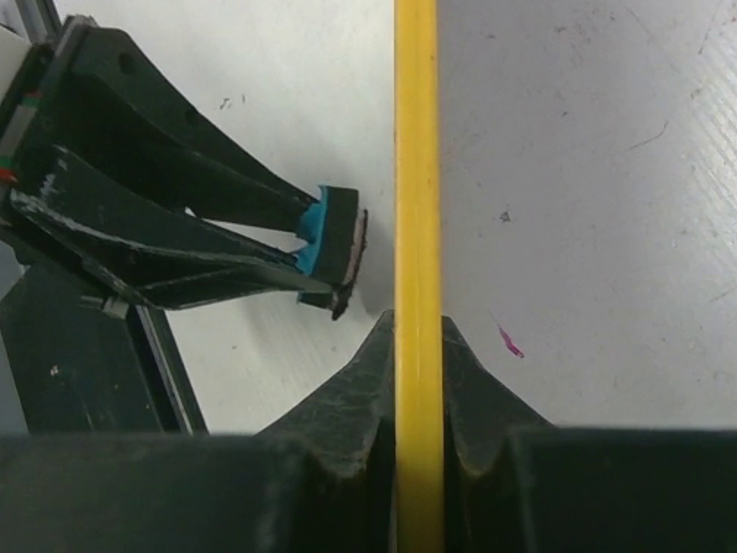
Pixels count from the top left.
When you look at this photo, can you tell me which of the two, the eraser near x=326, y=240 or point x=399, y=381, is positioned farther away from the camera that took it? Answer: The eraser near x=326, y=240.
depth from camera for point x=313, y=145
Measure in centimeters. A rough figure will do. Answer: 35 cm.
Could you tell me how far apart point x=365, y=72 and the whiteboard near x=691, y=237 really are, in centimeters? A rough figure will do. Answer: 18 cm.
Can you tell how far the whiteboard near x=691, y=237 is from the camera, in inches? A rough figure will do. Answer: 9 in.
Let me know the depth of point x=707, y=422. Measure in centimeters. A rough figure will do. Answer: 23 cm.
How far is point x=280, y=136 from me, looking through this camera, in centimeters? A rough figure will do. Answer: 36 cm.
